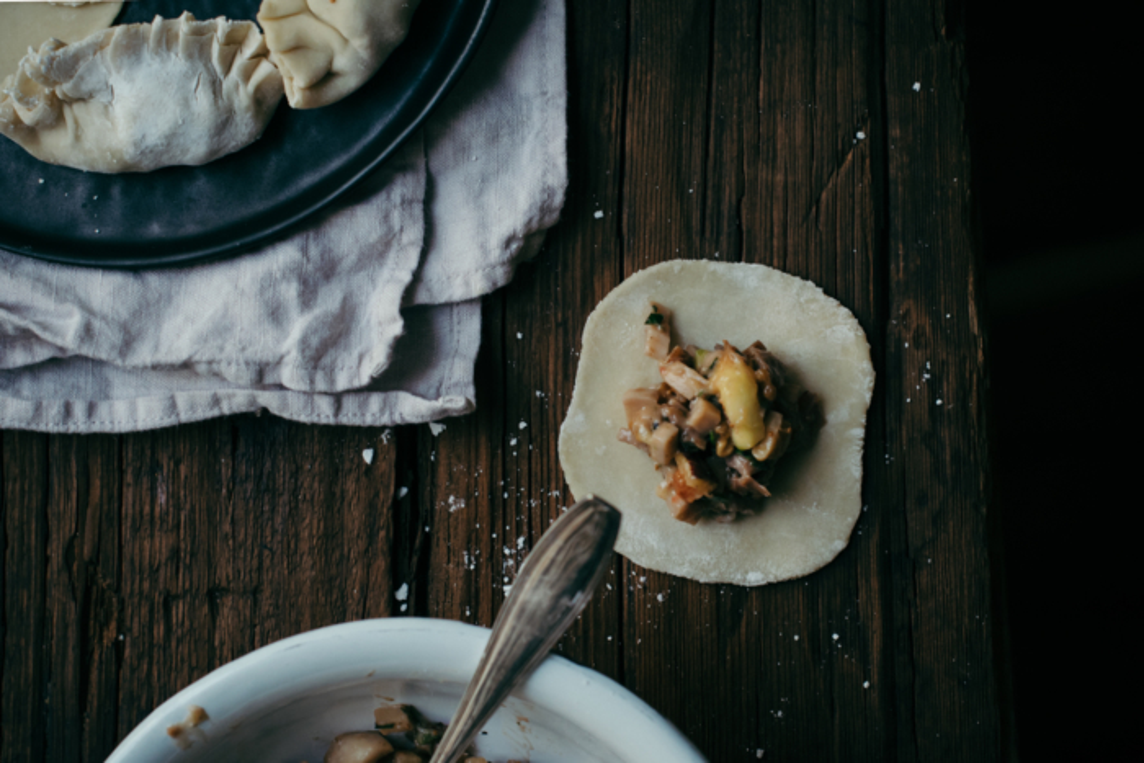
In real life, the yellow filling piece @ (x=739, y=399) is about 30 millimeters long.
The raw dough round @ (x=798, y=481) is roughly 105 millimeters across.
